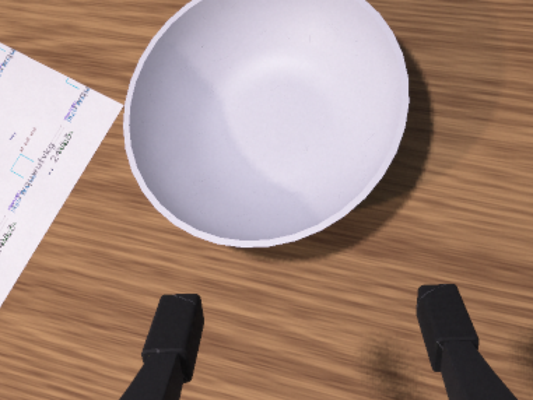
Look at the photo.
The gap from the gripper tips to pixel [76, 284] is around 8 inches.
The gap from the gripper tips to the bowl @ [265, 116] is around 7 inches.
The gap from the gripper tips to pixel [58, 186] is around 9 inches.
